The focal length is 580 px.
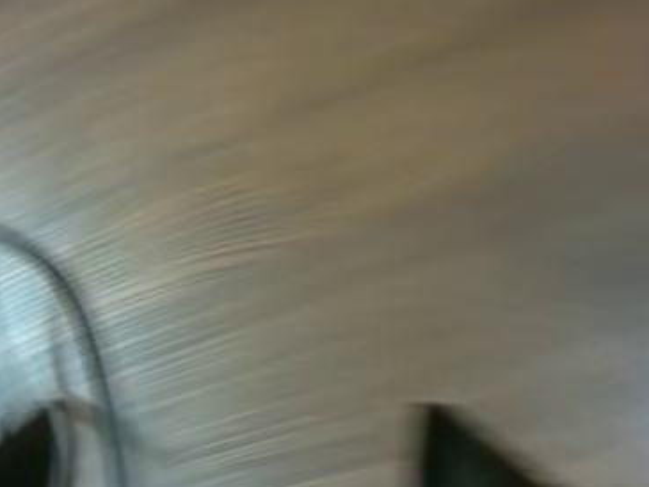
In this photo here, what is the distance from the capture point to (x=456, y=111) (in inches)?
8.91

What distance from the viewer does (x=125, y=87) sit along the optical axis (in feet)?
0.791

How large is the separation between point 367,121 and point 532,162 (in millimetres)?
63

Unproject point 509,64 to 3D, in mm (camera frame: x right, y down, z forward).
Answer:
(68, -67, 223)

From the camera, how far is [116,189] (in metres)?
0.243

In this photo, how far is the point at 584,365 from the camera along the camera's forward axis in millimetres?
225

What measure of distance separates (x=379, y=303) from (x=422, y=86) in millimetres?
86

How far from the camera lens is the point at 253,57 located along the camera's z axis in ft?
0.768

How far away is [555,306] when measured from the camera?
0.225 meters

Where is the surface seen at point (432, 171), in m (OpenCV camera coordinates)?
(0.041, -0.028, 0.228)

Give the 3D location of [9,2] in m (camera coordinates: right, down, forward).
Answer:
(-0.146, -0.112, 0.246)

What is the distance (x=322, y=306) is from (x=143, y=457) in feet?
0.342

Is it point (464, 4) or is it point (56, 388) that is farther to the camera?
point (56, 388)

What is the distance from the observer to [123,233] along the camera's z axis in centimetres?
24.4

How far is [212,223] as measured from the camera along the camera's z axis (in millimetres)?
239

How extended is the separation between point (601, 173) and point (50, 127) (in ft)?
0.741

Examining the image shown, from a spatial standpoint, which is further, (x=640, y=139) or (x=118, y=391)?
(x=118, y=391)

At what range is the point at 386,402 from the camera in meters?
0.234

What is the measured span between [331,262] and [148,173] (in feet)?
0.286

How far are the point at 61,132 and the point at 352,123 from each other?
130 millimetres
